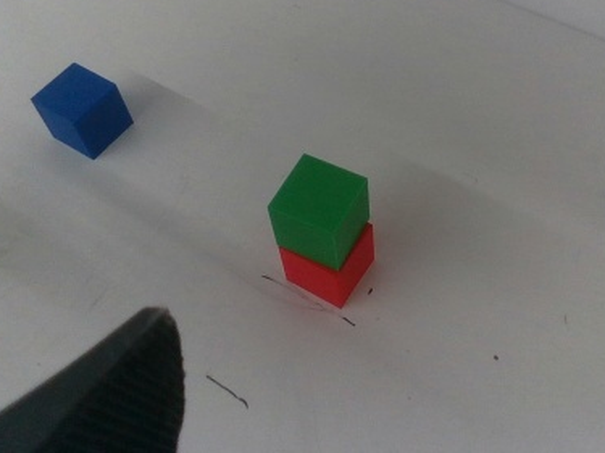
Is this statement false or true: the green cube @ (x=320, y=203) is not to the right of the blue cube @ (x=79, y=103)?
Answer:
false
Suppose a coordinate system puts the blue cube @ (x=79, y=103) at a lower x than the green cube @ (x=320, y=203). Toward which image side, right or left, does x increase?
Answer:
right
